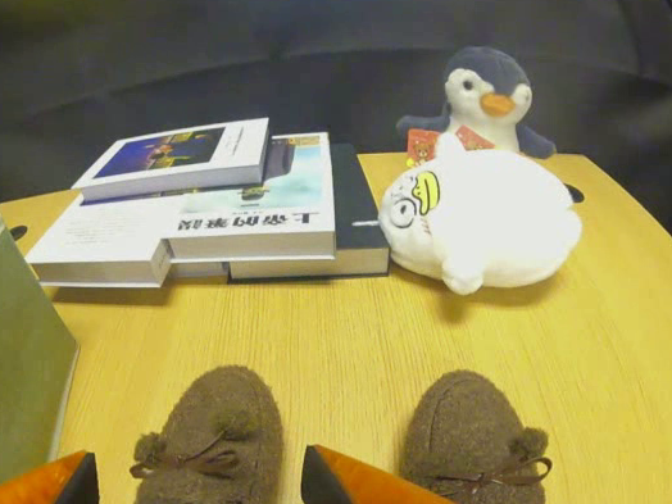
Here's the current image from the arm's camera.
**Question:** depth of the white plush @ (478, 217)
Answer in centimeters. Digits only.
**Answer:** 35.5

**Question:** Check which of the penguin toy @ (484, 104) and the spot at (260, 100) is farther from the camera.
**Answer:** spot at (260, 100)

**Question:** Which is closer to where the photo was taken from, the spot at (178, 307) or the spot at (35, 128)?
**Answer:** spot at (178, 307)

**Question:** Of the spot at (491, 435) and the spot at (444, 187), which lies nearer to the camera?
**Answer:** spot at (491, 435)

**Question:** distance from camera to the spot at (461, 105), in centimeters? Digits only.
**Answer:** 43.5

